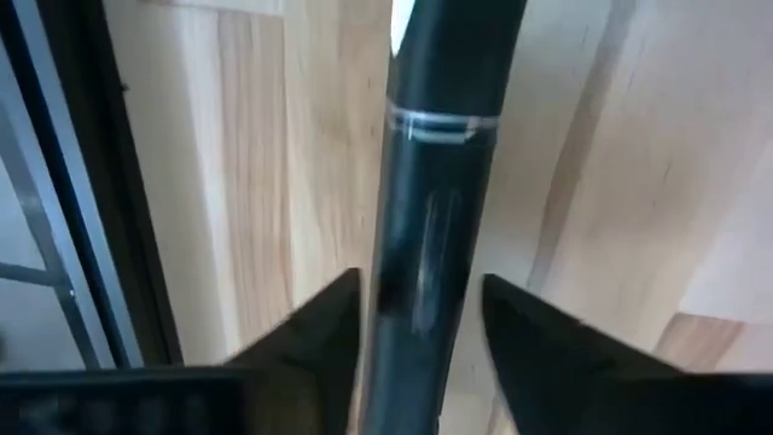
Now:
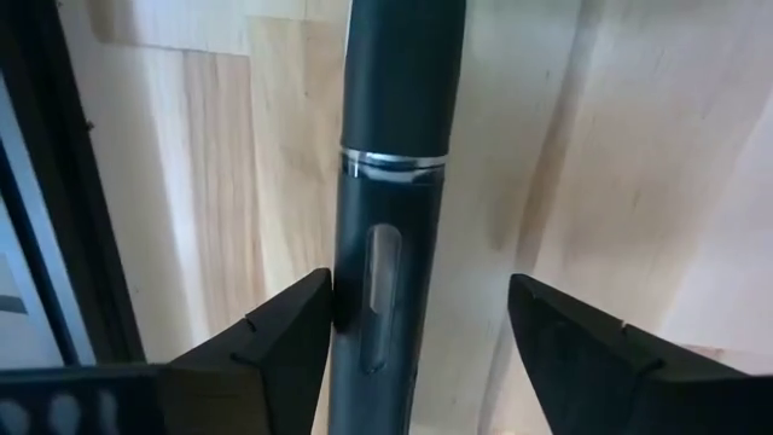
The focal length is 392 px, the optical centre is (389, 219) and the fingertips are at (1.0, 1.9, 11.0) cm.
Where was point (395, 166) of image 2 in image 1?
[449, 127]
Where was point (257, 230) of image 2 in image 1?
[286, 192]
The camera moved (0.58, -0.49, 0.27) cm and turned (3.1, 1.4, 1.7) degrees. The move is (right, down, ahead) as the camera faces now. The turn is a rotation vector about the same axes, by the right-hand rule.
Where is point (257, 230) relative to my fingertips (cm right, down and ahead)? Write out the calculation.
In image 1: (286, 192)
Lens distortion: small
Corrected for the turn = (286, 192) rotated by (-3.1, -1.4, -1.7) degrees = (275, 216)
Shift in x = 275 − 257 = 18 px
Pixels from centre = 275 − 389 = -114 px
Depth = (focal length × move right − pixels from centre × move ahead) / shift = (392 × 0.58 − (-114) × 0.27) / 18 = (227.36 − (-30.78)) / 18 = 258.14 / 18 = 14.3 cm
Right of the camera = (x − centre x) × depth / focal length = (257 − 389) × 14.3 / 392 = -4.8 cm
Down from the camera = (y − centre y) × depth / focal length = (230 − 219) × 14.3 / 392 = 0.4 cm
Offset = (right, down, depth) − fingertips = (-4.8, 0.4, 14.3) − (1.0, 1.9, 11.0) = (-5.8, -1.5, 3.3) cm
Is that point where the fingertips would close? no
